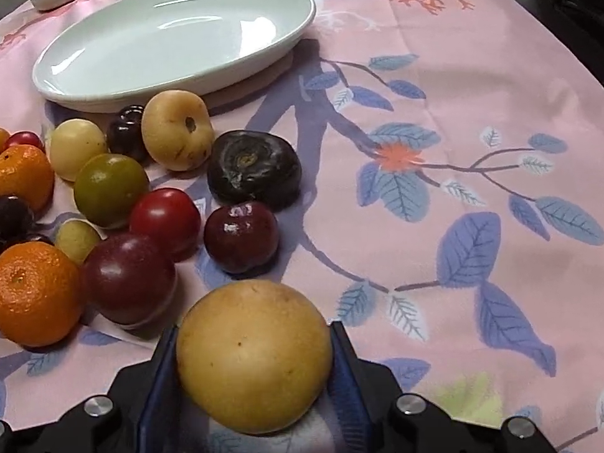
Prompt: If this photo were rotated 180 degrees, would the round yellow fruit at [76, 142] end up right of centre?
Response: yes

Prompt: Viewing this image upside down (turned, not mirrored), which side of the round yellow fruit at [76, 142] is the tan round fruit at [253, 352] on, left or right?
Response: left

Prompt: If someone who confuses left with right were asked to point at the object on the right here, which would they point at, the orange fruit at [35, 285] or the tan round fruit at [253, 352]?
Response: the orange fruit

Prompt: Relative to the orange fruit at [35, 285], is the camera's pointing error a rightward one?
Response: yes

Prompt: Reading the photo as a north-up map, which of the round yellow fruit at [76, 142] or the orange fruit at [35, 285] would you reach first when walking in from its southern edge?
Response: the orange fruit

